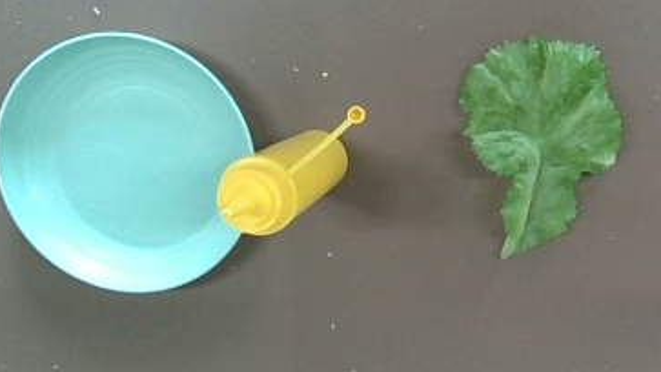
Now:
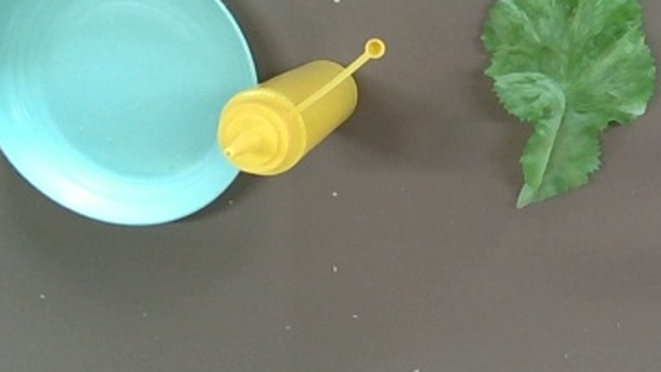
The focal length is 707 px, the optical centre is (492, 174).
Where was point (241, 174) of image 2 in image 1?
[240, 238]
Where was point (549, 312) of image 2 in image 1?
[539, 358]
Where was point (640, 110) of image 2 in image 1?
[610, 160]
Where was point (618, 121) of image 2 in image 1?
[590, 171]
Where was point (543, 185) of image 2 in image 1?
[525, 235]
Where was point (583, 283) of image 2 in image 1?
[570, 328]
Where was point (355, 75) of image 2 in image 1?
[343, 141]
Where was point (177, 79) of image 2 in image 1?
[181, 154]
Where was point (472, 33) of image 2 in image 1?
[450, 98]
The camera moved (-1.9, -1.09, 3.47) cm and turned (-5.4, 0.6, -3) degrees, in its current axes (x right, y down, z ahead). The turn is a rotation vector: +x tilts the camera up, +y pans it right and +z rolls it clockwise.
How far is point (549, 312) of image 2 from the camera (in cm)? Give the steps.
In image 1: (539, 358)
Lens distortion: small
Without the rotation = (539, 358) rotated by (5.4, -0.6, 3) degrees = (523, 290)
Parallax in x = 523 - 549 = -26 px
Pixels from centre = 523 - 492 = 31 px
Depth = (focal length * move right - pixels from centre * move ahead) / parallax = (707 * (-1.9) - 31 * 3.47) / (-26) = (-1343.3 - 107.57) / (-26) = -1450.87 / (-26) = 55.8 cm
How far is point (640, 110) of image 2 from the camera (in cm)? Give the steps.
In image 1: (610, 160)
Lens distortion: small
Without the rotation = (610, 160) rotated by (5.4, -0.6, 3) degrees = (605, 99)
Parallax in x = 605 - 640 = -35 px
Pixels from centre = 605 - 492 = 113 px
Depth = (focal length * move right - pixels from centre * move ahead) / parallax = (707 * (-1.9) - 113 * 3.47) / (-35) = (-1343.3 - 392.11) / (-35) = -1735.41 / (-35) = 49.6 cm
